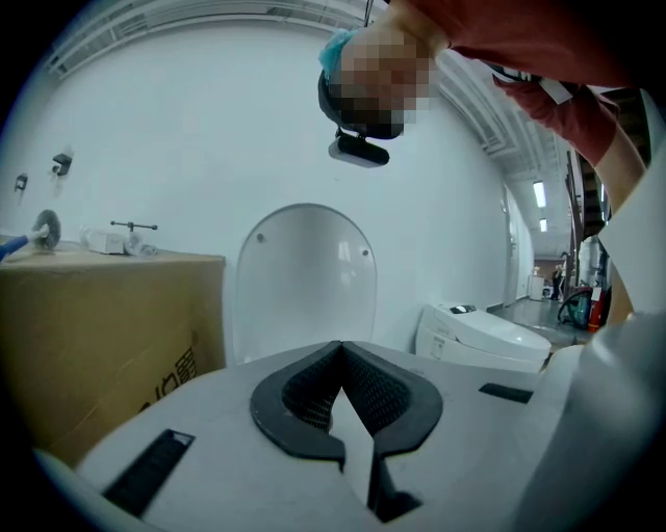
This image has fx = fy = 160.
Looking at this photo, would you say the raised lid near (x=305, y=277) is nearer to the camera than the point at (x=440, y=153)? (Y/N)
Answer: Y.
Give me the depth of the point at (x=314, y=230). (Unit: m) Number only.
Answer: 0.381
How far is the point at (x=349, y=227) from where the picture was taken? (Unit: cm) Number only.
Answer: 41.5
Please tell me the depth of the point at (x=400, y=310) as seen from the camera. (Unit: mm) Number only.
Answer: 789
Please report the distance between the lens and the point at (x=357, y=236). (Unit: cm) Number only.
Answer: 42.3
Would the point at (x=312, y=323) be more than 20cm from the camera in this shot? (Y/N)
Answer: Y.
